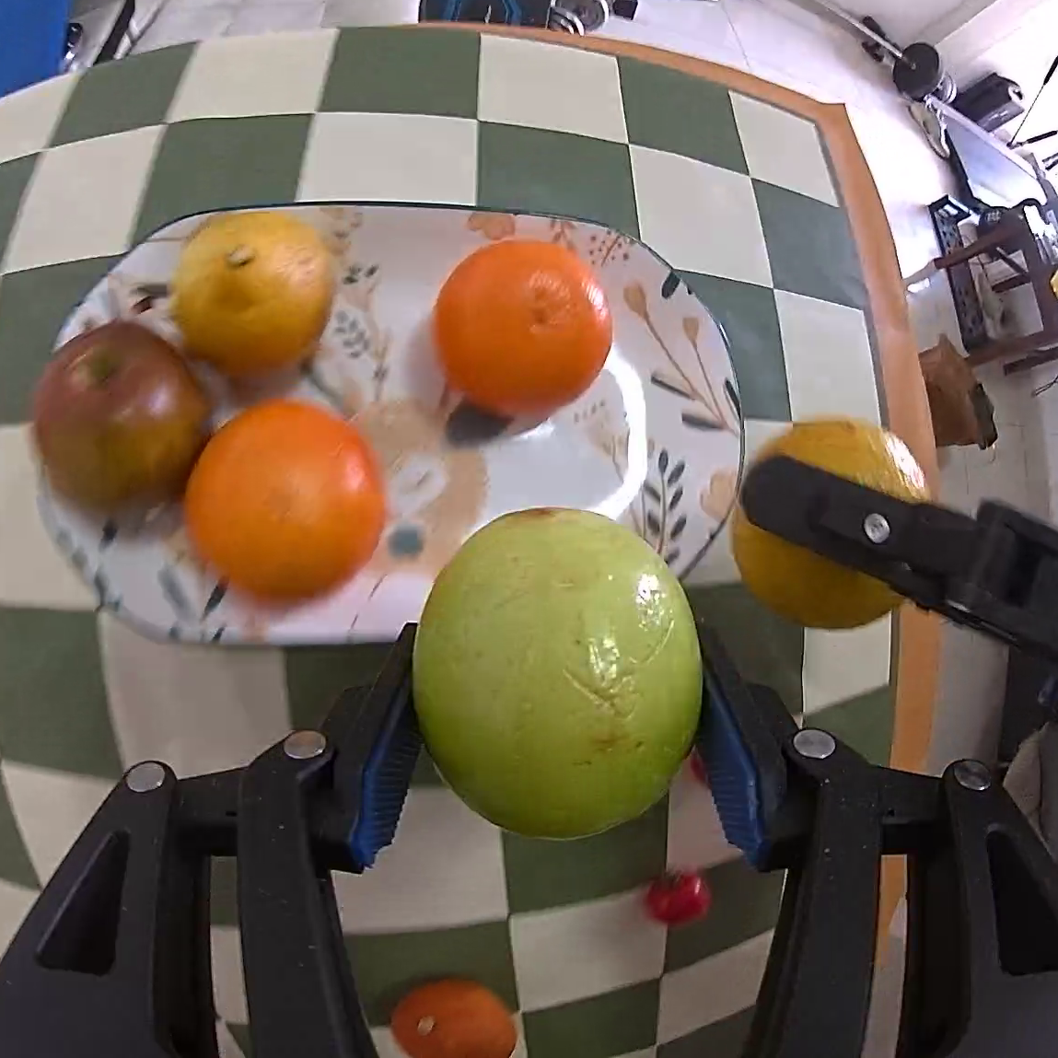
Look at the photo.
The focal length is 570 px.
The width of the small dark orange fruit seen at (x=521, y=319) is 5.9 cm.
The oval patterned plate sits 22.9 cm from the camera.
